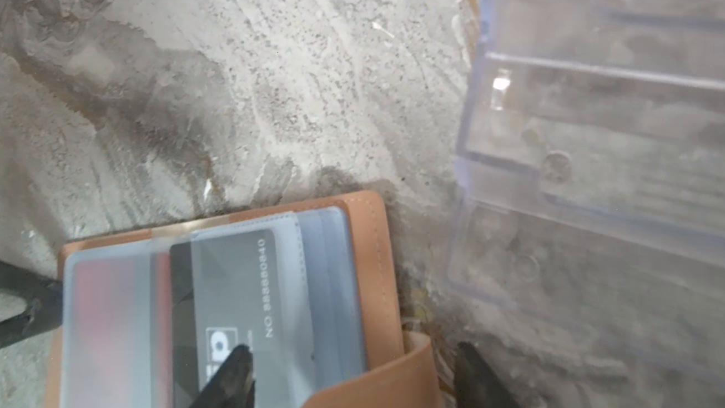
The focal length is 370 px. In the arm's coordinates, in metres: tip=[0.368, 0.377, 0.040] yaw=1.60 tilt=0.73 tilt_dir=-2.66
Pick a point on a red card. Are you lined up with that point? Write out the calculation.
Red card: pixel (109, 333)
Spot straight below the gripper: (358, 366)
Gap right in the image: about -0.113 m
Gap up in the image: about -0.007 m (as if seen from straight overhead; perspective puts the point's pixel above the landing spot)
Image right, in the arm's axes = (cos(yaw), sin(yaw)) = (cos(1.60), sin(1.60)) = (-0.029, 1.000)
Image up, in the arm's axes = (-sin(yaw), cos(yaw)) = (-1.000, -0.029)
Move = gap right * image right + gap up * image up = -0.113 * (-0.029, 1.000) + (-0.007) * (-1.000, -0.029) = (0.010, -0.113) m
Target = tip + move = (0.368, 0.377) + (0.010, -0.113) = (0.378, 0.264) m
Length of the move = sqrt(0.010^2 + (-0.113)^2) = 0.113 m
Lined up (within 0.02 m)? 0.113 >= 0.02, so no
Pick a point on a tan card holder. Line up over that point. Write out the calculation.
Tan card holder: pixel (372, 265)
Spot straight below the gripper: (358, 366)
Gap right in the image: about -0.003 m
Gap up in the image: about 0.022 m
Image right, in the arm's axes = (cos(yaw), sin(yaw)) = (cos(1.60), sin(1.60)) = (-0.029, 1.000)
Image up, in the arm's axes = (-sin(yaw), cos(yaw)) = (-1.000, -0.029)
Move = gap right * image right + gap up * image up = -0.003 * (-0.029, 1.000) + 0.022 * (-1.000, -0.029) = (-0.022, -0.004) m
Target = tip + move = (0.368, 0.377) + (-0.022, -0.004) = (0.346, 0.373) m
Length of the move = sqrt((-0.022)^2 + (-0.004)^2) = 0.022 m
Already lined up (within 0.02 m)? 0.022 >= 0.02, so no
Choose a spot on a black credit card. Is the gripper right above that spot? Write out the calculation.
Black credit card: pixel (224, 285)
Spot straight below the gripper: (358, 366)
Gap right in the image: about -0.056 m
Gap up in the image: about 0.014 m
Image right, in the arm's axes = (cos(yaw), sin(yaw)) = (cos(1.60), sin(1.60)) = (-0.029, 1.000)
Image up, in the arm's axes = (-sin(yaw), cos(yaw)) = (-1.000, -0.029)
Move = gap right * image right + gap up * image up = -0.056 * (-0.029, 1.000) + 0.014 * (-1.000, -0.029) = (-0.012, -0.056) m
Target = tip + move = (0.368, 0.377) + (-0.012, -0.056) = (0.356, 0.321) m
Length of the move = sqrt((-0.012)^2 + (-0.056)^2) = 0.057 m
Lined up (within 0.02 m)? 0.057 >= 0.02, so no
